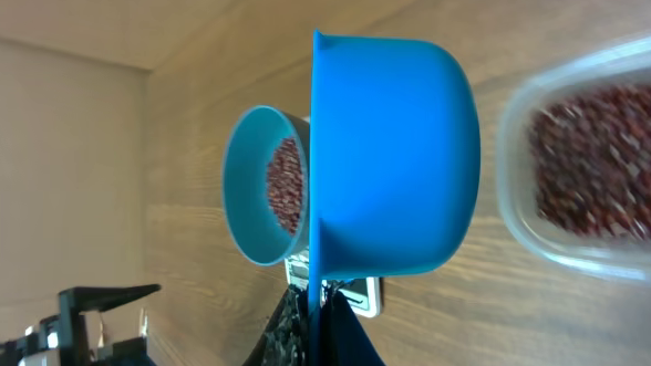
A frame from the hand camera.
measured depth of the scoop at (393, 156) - 9 cm.
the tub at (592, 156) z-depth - 22 cm.
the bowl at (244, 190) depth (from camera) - 45 cm.
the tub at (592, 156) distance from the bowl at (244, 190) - 35 cm.
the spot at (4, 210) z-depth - 81 cm.
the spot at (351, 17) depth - 42 cm.
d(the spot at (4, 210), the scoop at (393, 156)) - 105 cm.
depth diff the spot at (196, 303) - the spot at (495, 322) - 45 cm.
